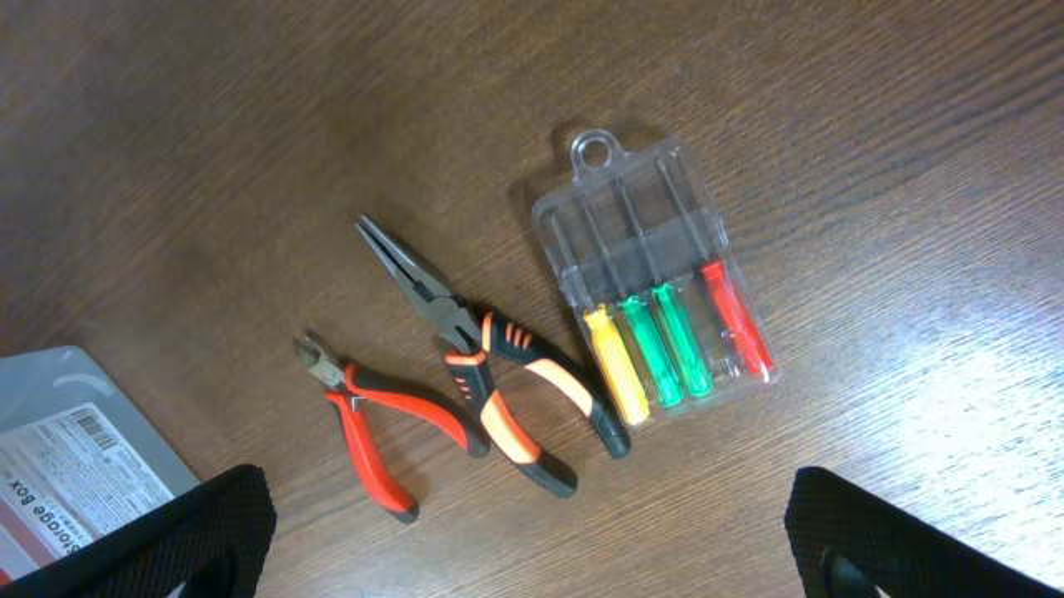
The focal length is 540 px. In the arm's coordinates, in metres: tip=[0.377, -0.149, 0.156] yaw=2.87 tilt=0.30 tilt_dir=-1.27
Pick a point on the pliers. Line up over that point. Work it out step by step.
Pliers: at (486, 334)
Spot straight below the gripper: (585, 317)
Offset right in the image ≈ -0.046 m
Offset up in the image ≈ -0.011 m
Image right, in the arm's axes = (cos(yaw), sin(yaw)) = (cos(2.87), sin(2.87)) = (-0.963, 0.268)
Image up, in the arm's axes = (-sin(yaw), cos(yaw)) = (-0.268, -0.963)
Move = offset right × image right + offset up × image up = -0.046 × (-0.963, 0.268) + (-0.011) × (-0.268, -0.963) = (0.047, -0.002) m
Goal = tip + move = (0.377, -0.149) + (0.047, -0.002) = (0.424, -0.151) m
Distance to move = √(0.047² + (-0.002)²) = 0.047 m
Lined up to begin with (within 0.02 m)? 0.047 ≥ 0.02, so no
